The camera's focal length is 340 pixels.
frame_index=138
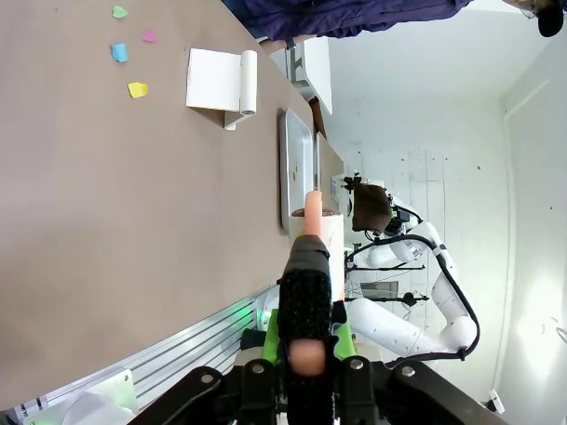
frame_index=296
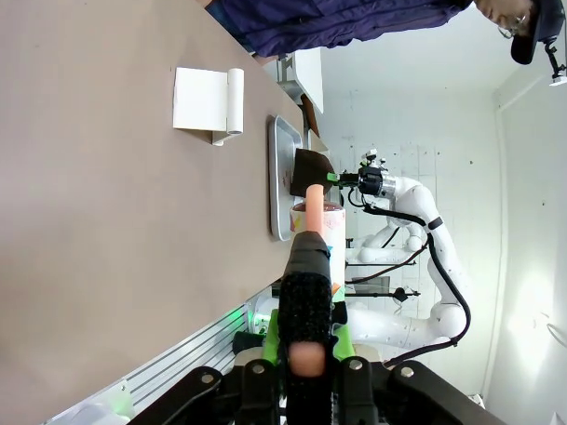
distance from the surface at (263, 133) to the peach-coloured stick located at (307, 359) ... 81.6 centimetres
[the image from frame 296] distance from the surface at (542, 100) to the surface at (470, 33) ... 86.4 centimetres
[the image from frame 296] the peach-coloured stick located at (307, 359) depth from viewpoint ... 11.2 centimetres
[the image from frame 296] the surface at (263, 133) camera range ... 88.2 centimetres
